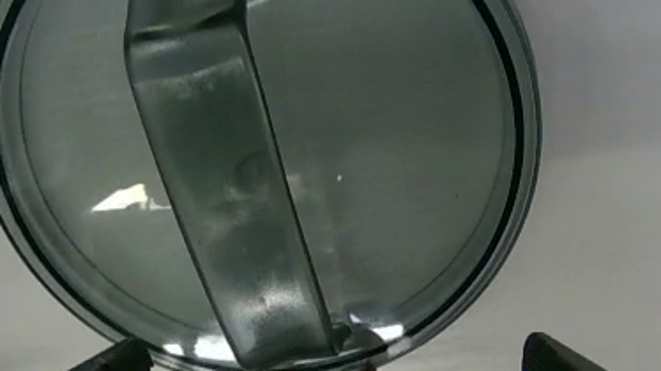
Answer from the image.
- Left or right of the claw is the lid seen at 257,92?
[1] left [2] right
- 1
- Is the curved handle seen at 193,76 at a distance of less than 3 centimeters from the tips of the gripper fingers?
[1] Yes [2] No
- 2
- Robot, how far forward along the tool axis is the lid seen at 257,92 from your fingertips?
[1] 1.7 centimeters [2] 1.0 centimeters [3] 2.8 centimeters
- 3
